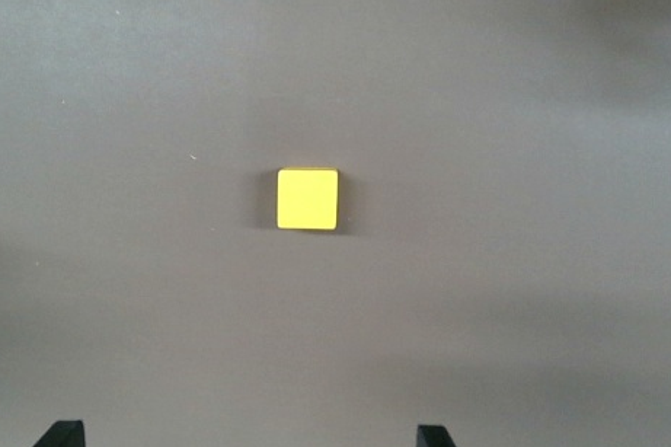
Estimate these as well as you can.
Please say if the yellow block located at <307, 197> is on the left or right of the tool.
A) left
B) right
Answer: B) right
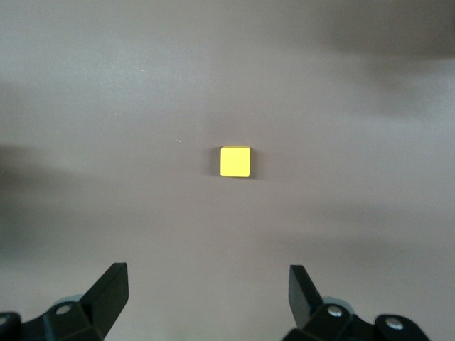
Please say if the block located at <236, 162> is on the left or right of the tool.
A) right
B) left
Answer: A) right
